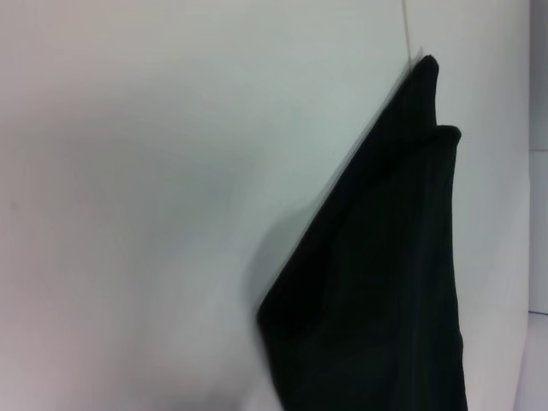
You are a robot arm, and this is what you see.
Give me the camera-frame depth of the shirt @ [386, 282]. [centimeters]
I'd estimate 22.8 cm.
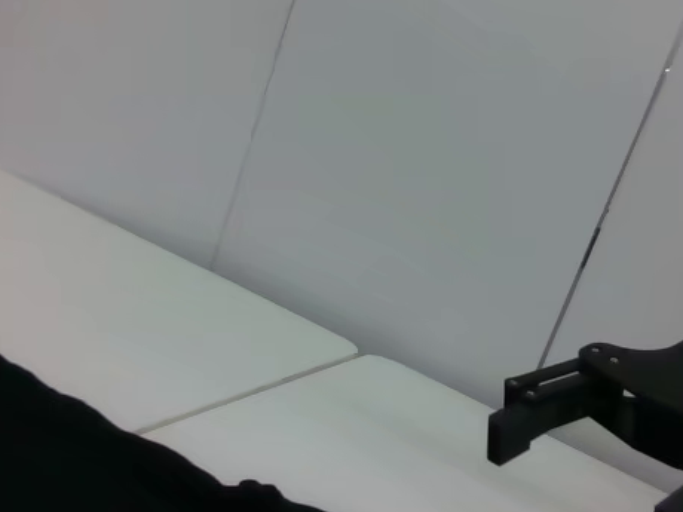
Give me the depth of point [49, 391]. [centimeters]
I'd estimate 57.3 cm.
